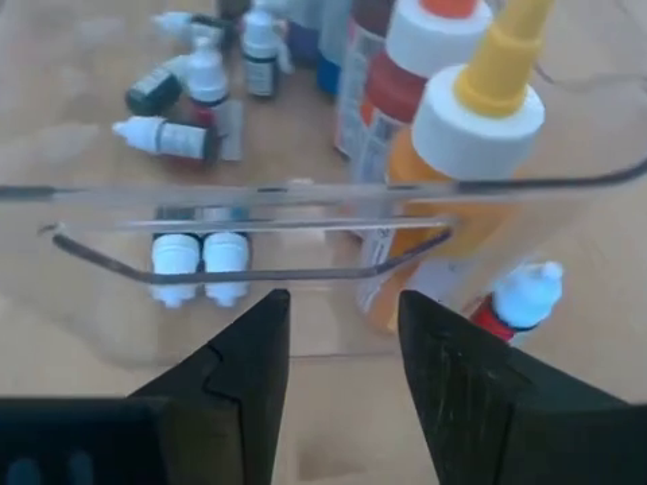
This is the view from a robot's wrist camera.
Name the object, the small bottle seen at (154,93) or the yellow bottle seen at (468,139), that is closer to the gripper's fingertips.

yellow bottle

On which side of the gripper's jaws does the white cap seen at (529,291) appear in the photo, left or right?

right

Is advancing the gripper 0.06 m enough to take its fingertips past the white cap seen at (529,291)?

yes

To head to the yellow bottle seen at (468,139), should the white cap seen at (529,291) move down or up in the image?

up

